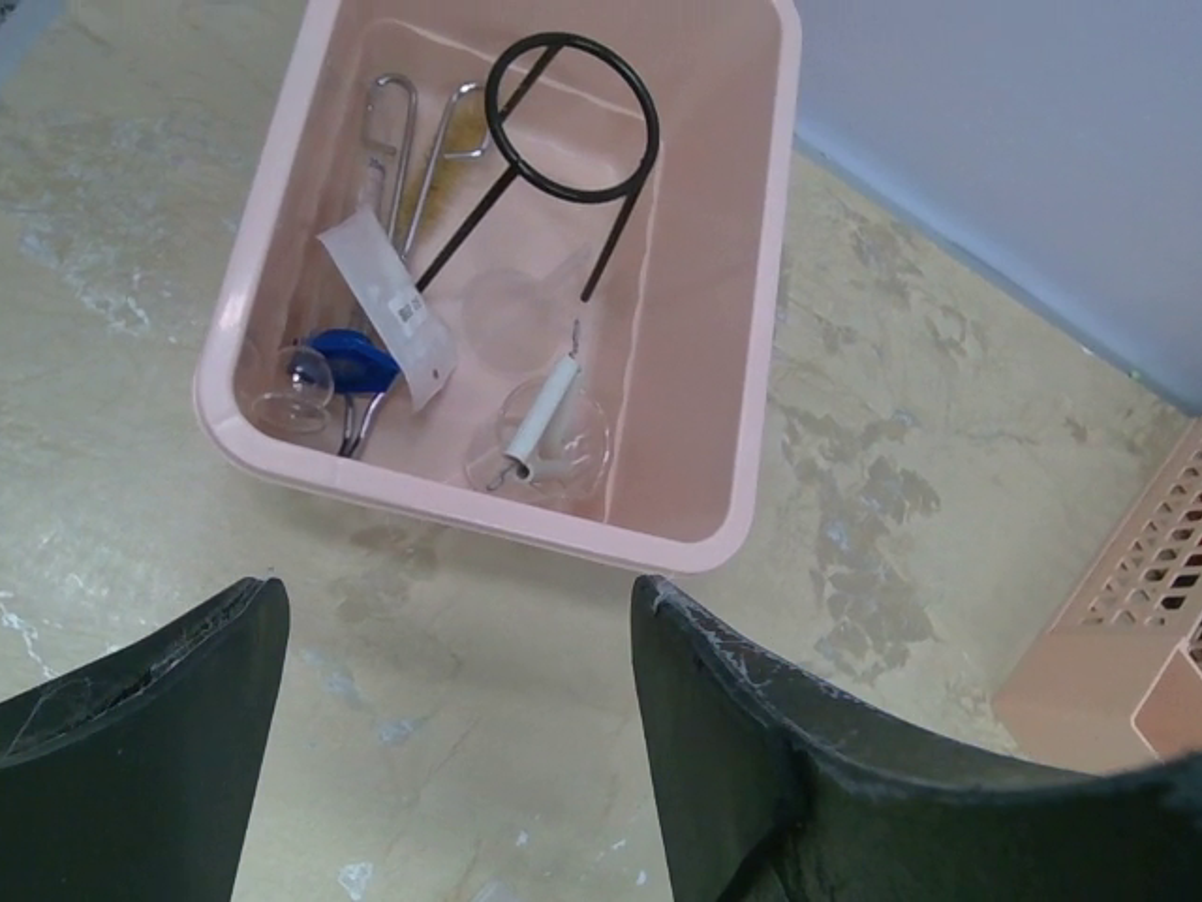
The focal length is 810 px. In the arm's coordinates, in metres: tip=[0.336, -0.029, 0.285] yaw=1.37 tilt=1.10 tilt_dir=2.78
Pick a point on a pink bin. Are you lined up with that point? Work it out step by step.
Pink bin: at (742, 378)
Where the gripper would land if lowered vertically: (310, 634)
Gap right in the picture ≈ 0.154 m
Gap up in the picture ≈ 0.102 m
Picture right, in the arm's axes = (cos(yaw), sin(yaw)) = (cos(1.37), sin(1.37)) = (0.199, 0.980)
Picture up, in the arm's axes = (-sin(yaw), cos(yaw)) = (-0.980, 0.199)
Move = gap right · picture right + gap up · picture up = 0.154 · (0.199, 0.980) + 0.102 · (-0.980, 0.199) = (-0.069, 0.171) m
Goal = tip + move = (0.336, -0.029) + (-0.069, 0.171) = (0.267, 0.142) m
Distance to move = √((-0.069)² + 0.171²) = 0.184 m
Lined up (within 0.02 m)? 0.184 ≥ 0.02, so no
